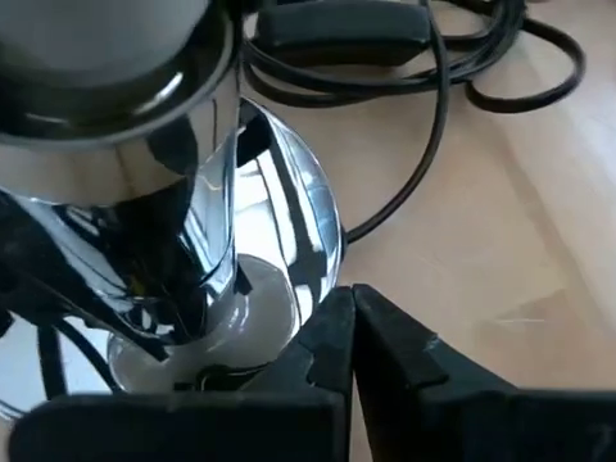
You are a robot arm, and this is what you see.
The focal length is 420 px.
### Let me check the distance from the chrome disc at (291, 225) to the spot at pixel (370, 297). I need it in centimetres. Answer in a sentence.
The vector from the chrome disc at (291, 225) to the spot at pixel (370, 297) has a length of 4.8 centimetres.

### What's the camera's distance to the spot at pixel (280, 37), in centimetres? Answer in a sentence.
In this image, the depth of the spot at pixel (280, 37) is roughly 16.3 centimetres.

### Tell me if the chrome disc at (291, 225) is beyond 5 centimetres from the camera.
Yes

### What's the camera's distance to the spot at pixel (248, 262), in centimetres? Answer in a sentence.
The camera is separated from the spot at pixel (248, 262) by 12.6 centimetres.

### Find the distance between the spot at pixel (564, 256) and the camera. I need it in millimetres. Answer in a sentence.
From the viewpoint of this photo, the spot at pixel (564, 256) is 140 millimetres away.

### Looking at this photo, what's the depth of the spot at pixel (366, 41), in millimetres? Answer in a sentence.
The spot at pixel (366, 41) is at a depth of 168 millimetres.

